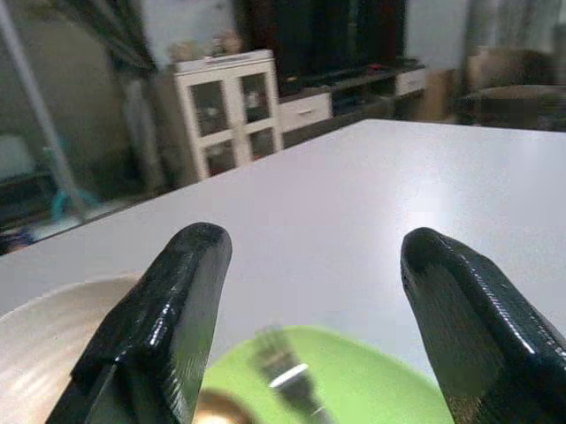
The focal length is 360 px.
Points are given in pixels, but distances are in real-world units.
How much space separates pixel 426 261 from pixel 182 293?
0.055 meters

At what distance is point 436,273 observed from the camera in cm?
7.9

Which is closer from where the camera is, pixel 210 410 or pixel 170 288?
pixel 170 288

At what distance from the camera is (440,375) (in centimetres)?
8.2

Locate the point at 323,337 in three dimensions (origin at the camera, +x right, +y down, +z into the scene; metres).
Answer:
(0.028, 0.096, 0.275)

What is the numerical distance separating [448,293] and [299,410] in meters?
0.185

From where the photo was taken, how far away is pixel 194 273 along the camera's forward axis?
7.2 cm

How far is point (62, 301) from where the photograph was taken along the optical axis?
0.314m

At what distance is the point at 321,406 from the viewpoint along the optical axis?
226 millimetres

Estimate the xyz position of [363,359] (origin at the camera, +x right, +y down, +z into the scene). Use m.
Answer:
(0.054, 0.103, 0.252)

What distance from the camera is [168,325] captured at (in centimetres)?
6.2

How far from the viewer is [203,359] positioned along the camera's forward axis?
8.3 centimetres

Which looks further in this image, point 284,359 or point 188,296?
point 284,359

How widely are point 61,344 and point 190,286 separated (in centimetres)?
30.6

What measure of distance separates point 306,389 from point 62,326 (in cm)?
21.8

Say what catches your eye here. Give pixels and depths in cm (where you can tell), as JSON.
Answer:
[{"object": "blurred fork", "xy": [283, 371], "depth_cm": 25.2}, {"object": "plate", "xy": [371, 389]}]

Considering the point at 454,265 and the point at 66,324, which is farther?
the point at 66,324

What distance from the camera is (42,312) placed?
308 mm
